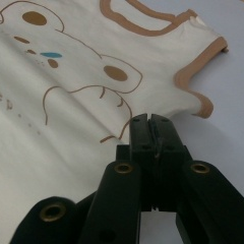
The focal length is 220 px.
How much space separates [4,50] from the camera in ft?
0.532

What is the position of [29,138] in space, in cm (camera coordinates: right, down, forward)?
(-6.9, 1.3, 16.8)

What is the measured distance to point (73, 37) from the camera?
0.228m

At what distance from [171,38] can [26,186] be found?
193 mm

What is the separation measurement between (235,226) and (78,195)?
0.334ft

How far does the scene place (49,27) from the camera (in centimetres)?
23.1

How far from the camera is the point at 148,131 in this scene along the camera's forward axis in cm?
9.3

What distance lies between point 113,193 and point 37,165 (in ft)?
0.369

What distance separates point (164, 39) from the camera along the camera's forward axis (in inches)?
9.04

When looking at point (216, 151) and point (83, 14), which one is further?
point (83, 14)

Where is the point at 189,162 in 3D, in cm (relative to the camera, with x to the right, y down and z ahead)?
(2.3, 1.4, 7.5)

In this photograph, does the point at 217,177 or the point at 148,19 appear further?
the point at 148,19

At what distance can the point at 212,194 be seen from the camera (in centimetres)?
6.0

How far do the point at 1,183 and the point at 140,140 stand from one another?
0.118 meters

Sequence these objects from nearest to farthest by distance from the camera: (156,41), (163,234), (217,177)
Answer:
1. (217,177)
2. (163,234)
3. (156,41)

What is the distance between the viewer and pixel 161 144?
0.266 feet

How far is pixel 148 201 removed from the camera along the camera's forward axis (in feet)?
0.261
